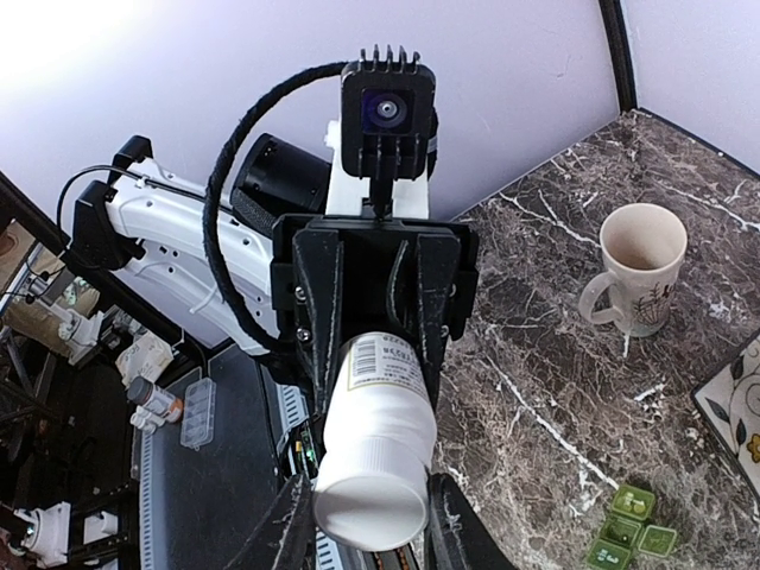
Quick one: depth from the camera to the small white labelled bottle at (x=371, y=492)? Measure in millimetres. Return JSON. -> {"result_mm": 82}
